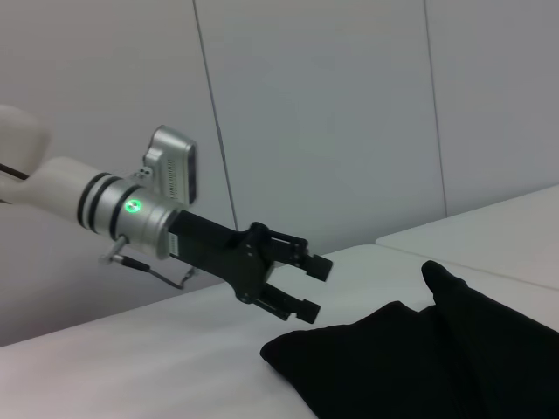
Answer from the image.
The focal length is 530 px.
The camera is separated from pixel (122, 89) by 76.4 cm.
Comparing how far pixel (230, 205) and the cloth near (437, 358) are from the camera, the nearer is the cloth near (437, 358).
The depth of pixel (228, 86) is 82.0 cm.
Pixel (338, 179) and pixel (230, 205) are 19.8 cm apart.
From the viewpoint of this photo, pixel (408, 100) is 94.4 cm away.
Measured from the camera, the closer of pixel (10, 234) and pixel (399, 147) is pixel (10, 234).
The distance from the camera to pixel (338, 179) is 91.5 cm.
